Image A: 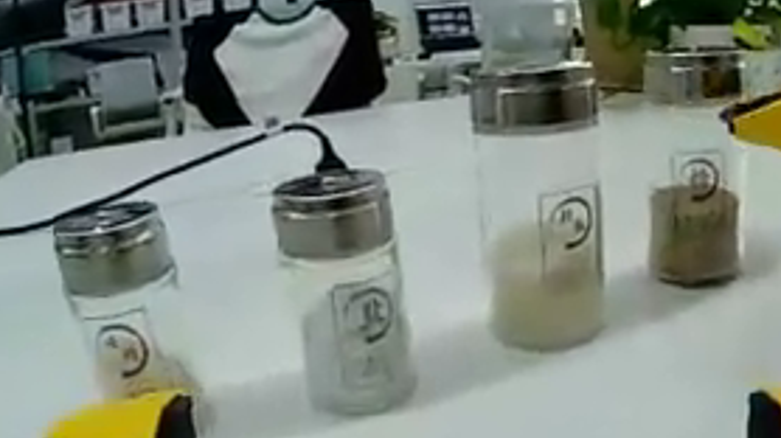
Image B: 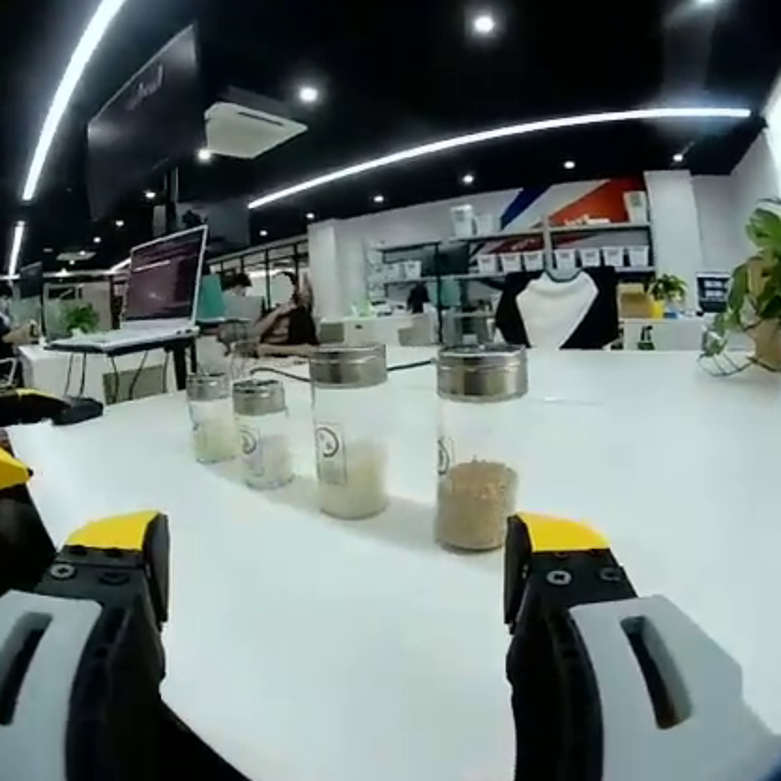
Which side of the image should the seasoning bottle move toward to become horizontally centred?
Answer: Right.
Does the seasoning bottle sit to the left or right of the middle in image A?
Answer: Right.
